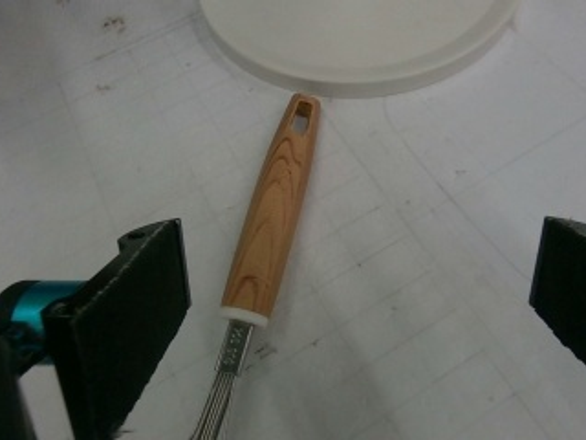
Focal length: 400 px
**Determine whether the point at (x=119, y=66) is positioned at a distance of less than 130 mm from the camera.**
no

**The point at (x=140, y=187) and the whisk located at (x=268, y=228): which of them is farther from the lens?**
point at (x=140, y=187)

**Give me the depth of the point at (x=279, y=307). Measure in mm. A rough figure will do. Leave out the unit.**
173

